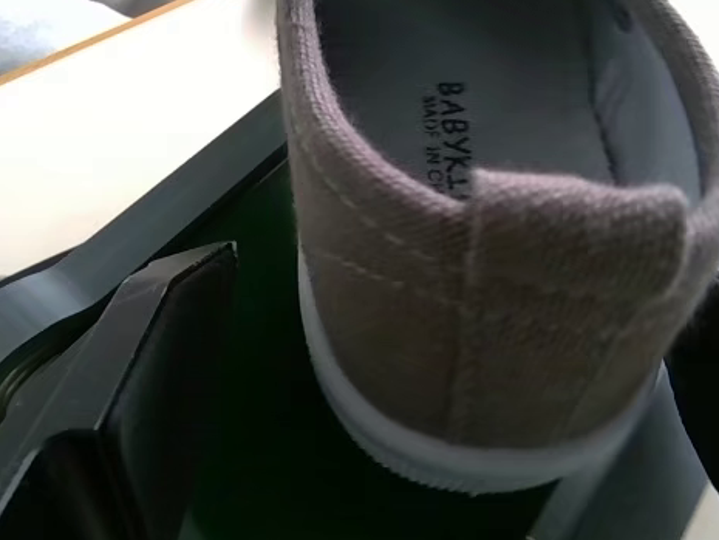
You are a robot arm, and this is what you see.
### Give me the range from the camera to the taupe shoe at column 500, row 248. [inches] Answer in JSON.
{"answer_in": 2.2}

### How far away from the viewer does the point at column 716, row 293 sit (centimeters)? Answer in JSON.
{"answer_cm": 7.7}

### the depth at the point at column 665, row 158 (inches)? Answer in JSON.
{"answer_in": 2.9}

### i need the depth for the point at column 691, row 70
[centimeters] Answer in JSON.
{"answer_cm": 7.1}

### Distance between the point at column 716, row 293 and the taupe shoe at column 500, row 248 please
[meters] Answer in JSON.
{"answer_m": 0.040}

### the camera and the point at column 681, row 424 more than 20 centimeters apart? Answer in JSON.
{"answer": false}

